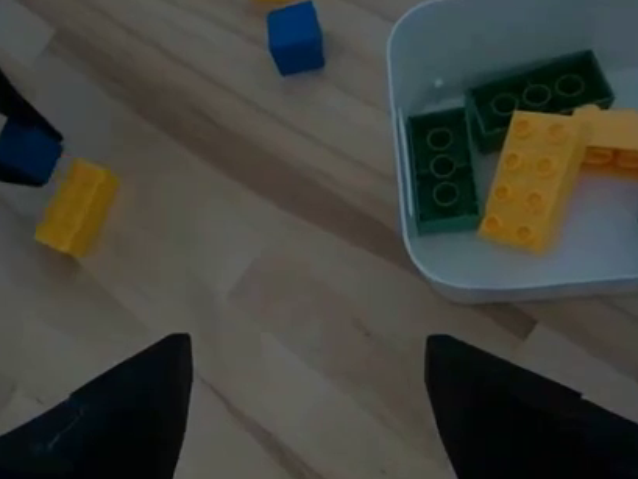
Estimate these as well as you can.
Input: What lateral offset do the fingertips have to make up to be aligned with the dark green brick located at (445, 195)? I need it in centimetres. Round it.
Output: For the dark green brick located at (445, 195): 9 centimetres to the right.
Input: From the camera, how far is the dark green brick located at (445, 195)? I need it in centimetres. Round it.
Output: Approximately 27 centimetres.
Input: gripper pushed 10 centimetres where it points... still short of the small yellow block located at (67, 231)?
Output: yes
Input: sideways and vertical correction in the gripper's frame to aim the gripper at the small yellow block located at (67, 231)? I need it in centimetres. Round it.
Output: To line the gripper up with the small yellow block located at (67, 231) in its own frame, it should move 14 centimetres to the left and 4 centimetres down.
